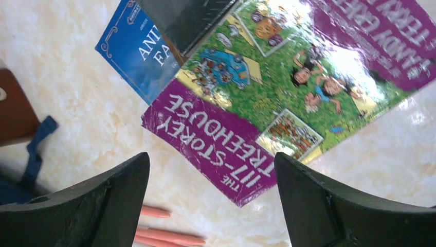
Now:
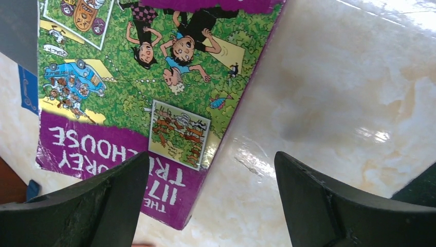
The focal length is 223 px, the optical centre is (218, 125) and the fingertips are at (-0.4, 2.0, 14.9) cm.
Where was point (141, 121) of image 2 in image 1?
[263, 119]
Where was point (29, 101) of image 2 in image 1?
[106, 47]
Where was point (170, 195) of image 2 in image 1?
[250, 180]
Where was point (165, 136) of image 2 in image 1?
[277, 136]
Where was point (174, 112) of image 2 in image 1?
[297, 123]
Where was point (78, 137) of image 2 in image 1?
[193, 110]
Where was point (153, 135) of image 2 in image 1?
[267, 132]
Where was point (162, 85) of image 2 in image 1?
[299, 101]
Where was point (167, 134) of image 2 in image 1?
[280, 135]
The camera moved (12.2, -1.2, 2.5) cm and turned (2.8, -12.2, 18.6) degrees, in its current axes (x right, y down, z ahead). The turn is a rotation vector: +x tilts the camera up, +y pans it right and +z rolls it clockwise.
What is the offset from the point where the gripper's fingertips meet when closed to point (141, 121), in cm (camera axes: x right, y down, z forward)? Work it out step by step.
Same point in image 1: (263, 119)
Lens distortion: small
With the camera's turn undone = (263, 119) rotated by (-2.8, 12.2, -18.6) degrees = (312, 107)
Parallax in x = 312 − 141 = 171 px
Pixels from centre = 312 − 218 = 94 px
Depth = (focal length × move right − pixels from centre × move ahead) ÷ parallax = (223 × 12.2 − 94 × 2.5) ÷ 171 = (2720.6 − 235) ÷ 171 = 2485.6 ÷ 171 = 14.5 cm
Right of the camera = (x − centre x) × depth ÷ focal length = (141 − 218) × 14.5 ÷ 223 = -5.0 cm
Down from the camera = (y − centre y) × depth ÷ focal length = (121 − 125) × 14.5 ÷ 223 = -0.3 cm
Offset = (right, down, depth) − fingertips = (-5.0, -0.3, 14.5) − (-0.4, 2.0, 14.9) = (-4.6, -2.3, -0.4) cm
Between the fingers? maybe
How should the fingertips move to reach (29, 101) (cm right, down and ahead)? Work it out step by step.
Same point in image 1: (106, 47)
Lens distortion: small
With the camera's turn undone = (106, 47) rotated by (-2.8, 12.2, -18.6) degrees = (146, 93)
Parallax in x = 146 − 29 = 117 px
Pixels from centre = 146 − 218 = -72 px
Depth = (focal length × move right − pixels from centre × move ahead) ÷ parallax = (223 × 12.2 − (-72) × 2.5) ÷ 117 = (2720.6 − (-180)) ÷ 117 = 2900.6 ÷ 117 = 24.8 cm
Right of the camera ≈ -21.3 cm
Down from the camera ≈ -2.6 cm
Offset = (right, down, depth) − fingertips = (-21.3, -2.6, 24.8) − (-0.4, 2.0, 14.9) = (-20.9, -4.6, 9.9) cm
Between the fingers? no
